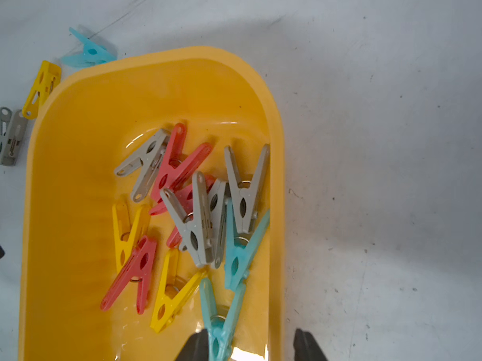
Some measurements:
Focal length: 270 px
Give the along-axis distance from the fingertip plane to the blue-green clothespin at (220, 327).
6 cm
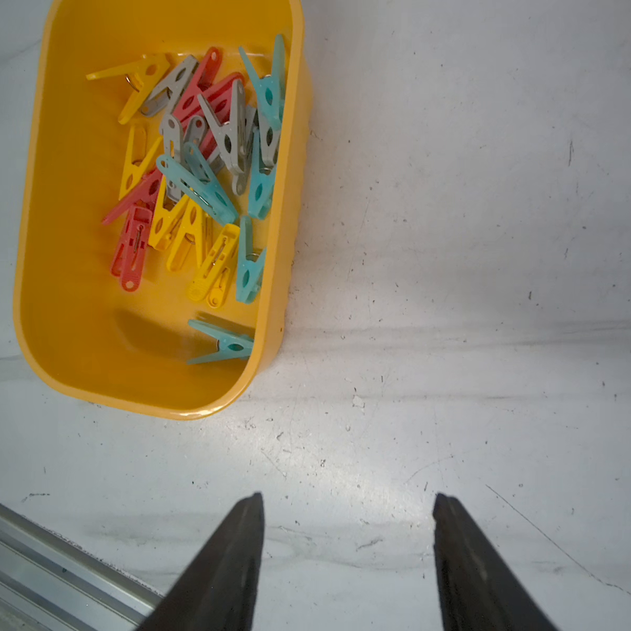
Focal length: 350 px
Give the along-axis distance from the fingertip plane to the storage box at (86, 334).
16 cm
